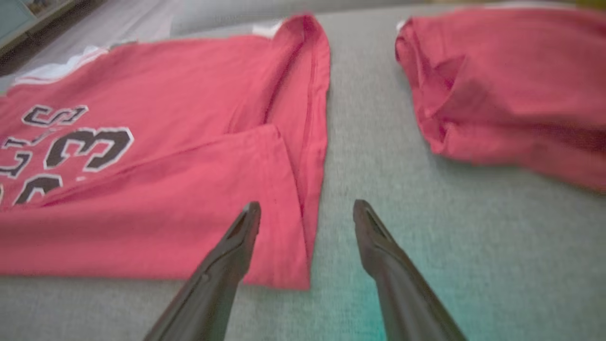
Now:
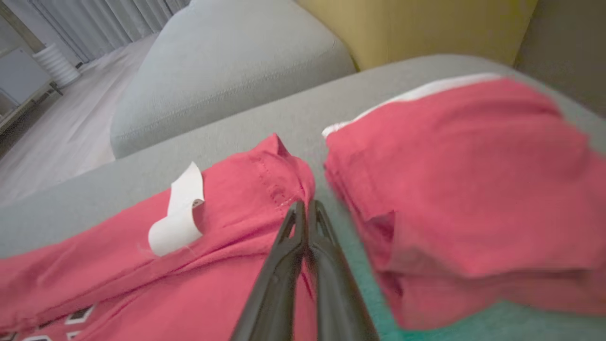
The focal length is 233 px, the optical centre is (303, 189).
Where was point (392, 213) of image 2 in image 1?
[461, 56]
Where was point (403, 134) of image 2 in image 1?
[484, 17]
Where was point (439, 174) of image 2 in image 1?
[509, 48]
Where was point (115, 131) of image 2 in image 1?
[179, 16]
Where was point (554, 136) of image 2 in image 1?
out of view
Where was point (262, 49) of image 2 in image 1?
out of view
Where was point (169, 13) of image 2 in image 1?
out of view
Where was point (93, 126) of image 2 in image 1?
[144, 29]
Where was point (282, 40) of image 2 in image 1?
out of view
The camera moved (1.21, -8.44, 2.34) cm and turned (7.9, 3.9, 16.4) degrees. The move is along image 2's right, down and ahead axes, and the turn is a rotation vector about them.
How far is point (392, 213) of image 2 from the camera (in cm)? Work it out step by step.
In image 1: (461, 56)
Lens distortion: small
Corrected for the turn = (461, 56) rotated by (-7.9, -3.9, -16.4) degrees = (394, 67)
Disparity in y = 67 − 213 = -146 px
Pixels from centre = 67 − 189 = -122 px
Depth = (focal length × move down − pixels from centre × move ahead) / disparity = (233 × (-8.44) − (-122) × 2.34) / (-146) = (-1966.52 − (-285.48)) / (-146) = -1681.04 / (-146) = 11.5 cm
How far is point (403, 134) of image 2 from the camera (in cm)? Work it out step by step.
In image 1: (484, 17)
Lens distortion: too large to triangulate
Depth ≈ 14.4 cm
